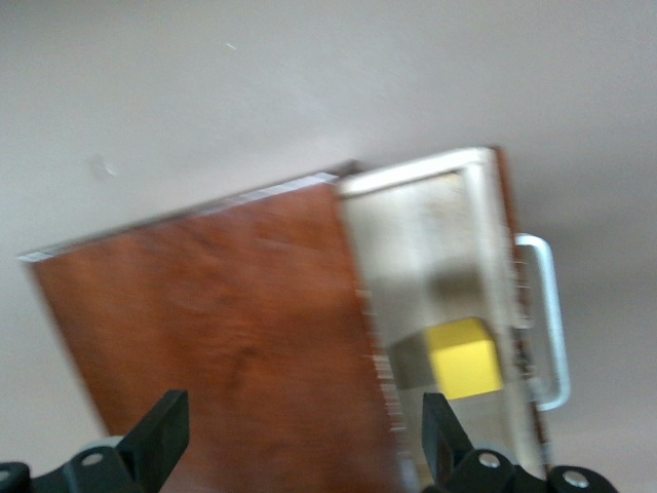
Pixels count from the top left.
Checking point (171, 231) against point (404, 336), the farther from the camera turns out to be point (404, 336).
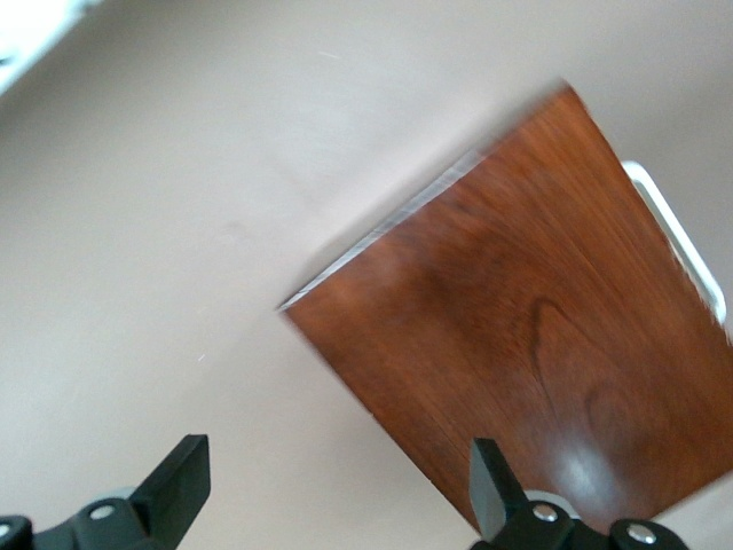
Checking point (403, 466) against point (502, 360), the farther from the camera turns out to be point (403, 466).
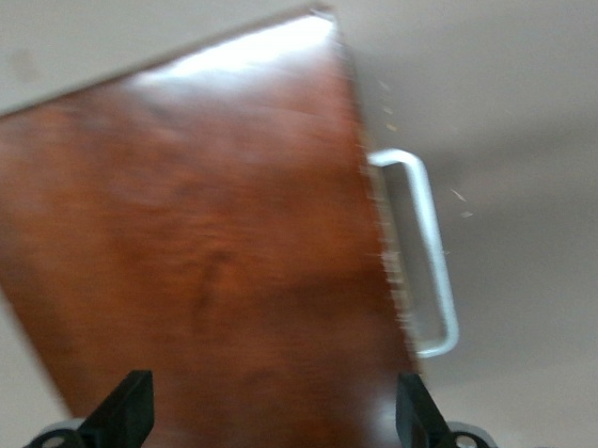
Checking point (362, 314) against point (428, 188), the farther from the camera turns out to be point (428, 188).
